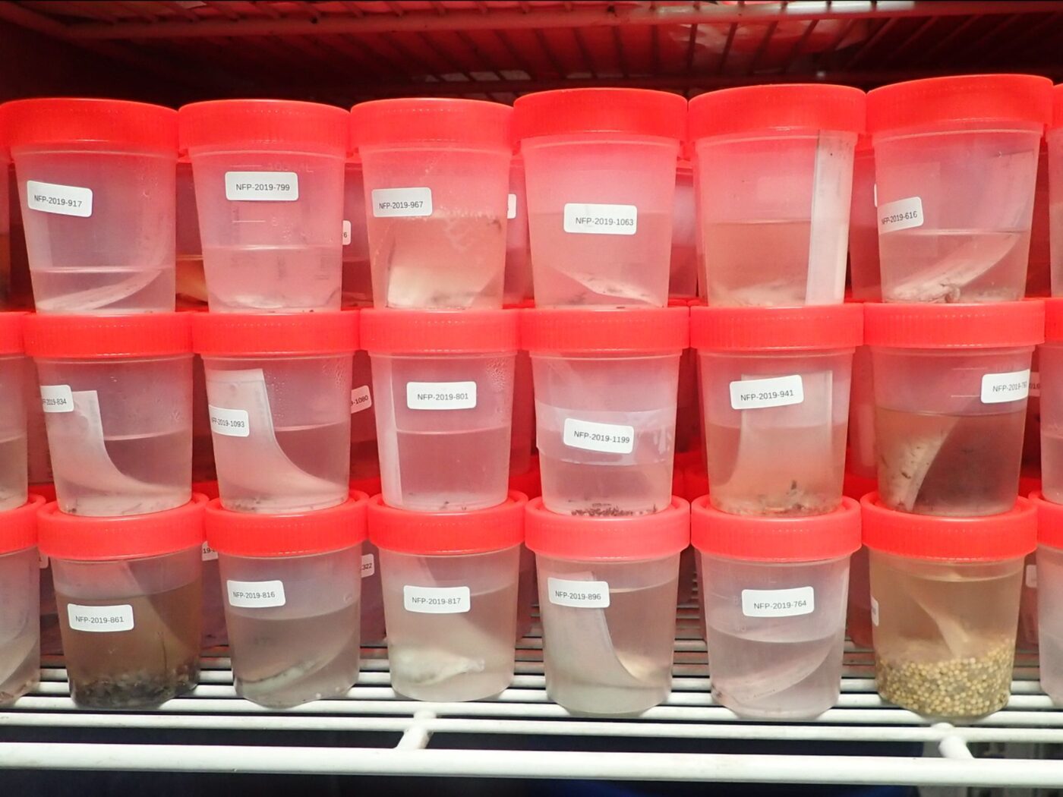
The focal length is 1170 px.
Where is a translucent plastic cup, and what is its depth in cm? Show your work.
Location: (957, 185)
Endpoints: (942, 300), (969, 77)
Apparent size = sqrt((969 - 942)^2 + (300 - 77)^2) = 225 px
True size: about 9.1 cm
Depth = focal length * true size / apparent size = 1170 * 9.1 / 225 = 47.3 cm
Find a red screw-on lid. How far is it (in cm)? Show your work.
Location: (961, 102)
Endpoints: (868, 108), (1050, 96)
Apparent size = sqrt((1050 - 868)^2 + (108 - 96)^2) = 182 px
True size: about 7.3 cm
Depth = focal length * true size / apparent size = 1170 * 7.3 / 182 = 46.9 cm
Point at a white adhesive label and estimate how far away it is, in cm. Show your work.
Location: (262, 186)
Endpoints: (225, 186), (298, 186)
Apparent size = 298 - 225 = 73 px
True size: about 3.0 cm
Depth = focal length * true size / apparent size = 1170 * 3.0 / 73 = 48.1 cm
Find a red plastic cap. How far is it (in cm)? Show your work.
Location: (954, 324)
Endpoints: (865, 326), (1044, 324)
Apparent size = sqrt((1044 - 865)^2 + (326 - 324)^2) = 179 px
True size: about 7.2 cm
Depth = focal length * true size / apparent size = 1170 * 7.2 / 179 = 47.1 cm
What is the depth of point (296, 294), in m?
0.50
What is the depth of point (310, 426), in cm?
50.5
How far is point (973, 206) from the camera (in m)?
0.47
